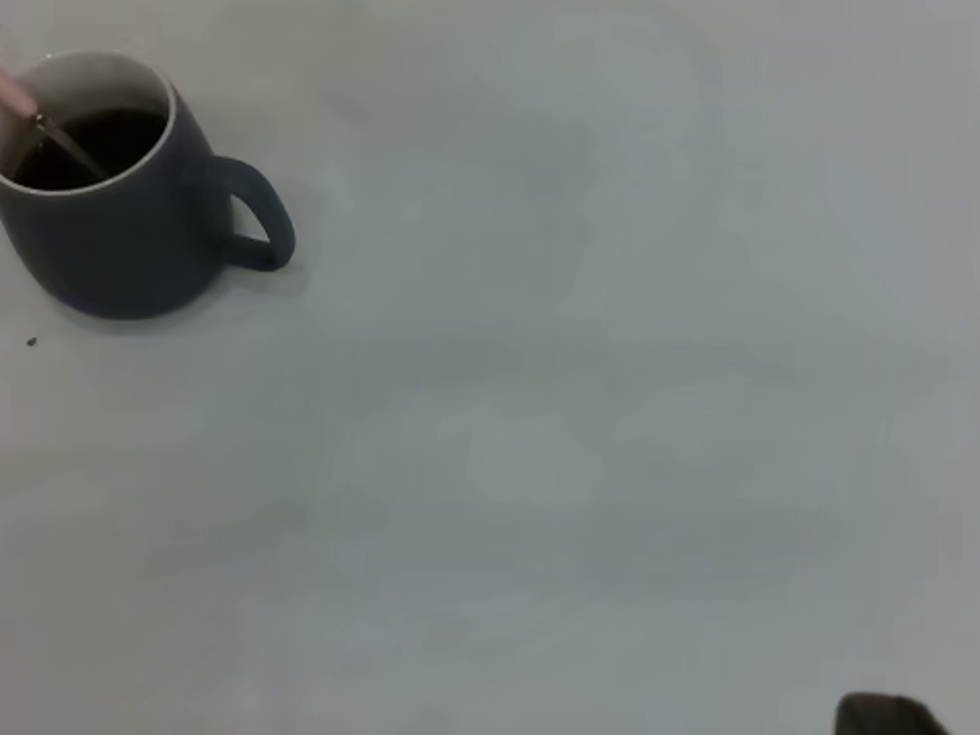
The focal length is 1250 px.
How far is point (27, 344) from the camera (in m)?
0.559
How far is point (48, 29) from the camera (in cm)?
65.3
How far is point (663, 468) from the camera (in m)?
0.527
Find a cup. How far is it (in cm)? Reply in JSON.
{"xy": [132, 243], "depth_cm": 52.6}
